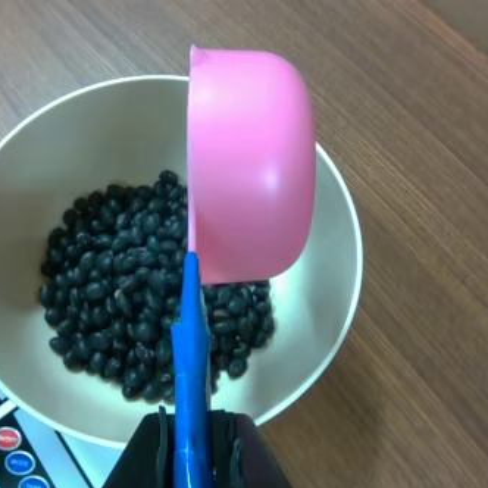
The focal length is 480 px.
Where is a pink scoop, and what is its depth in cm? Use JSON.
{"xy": [250, 125], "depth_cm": 12.5}
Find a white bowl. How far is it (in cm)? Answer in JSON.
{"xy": [103, 137], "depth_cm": 24.4}
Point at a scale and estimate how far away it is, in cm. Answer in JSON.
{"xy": [21, 472], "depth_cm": 23.6}
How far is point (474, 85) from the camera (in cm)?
36.2
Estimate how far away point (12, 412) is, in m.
0.246
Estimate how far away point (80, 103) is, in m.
0.225
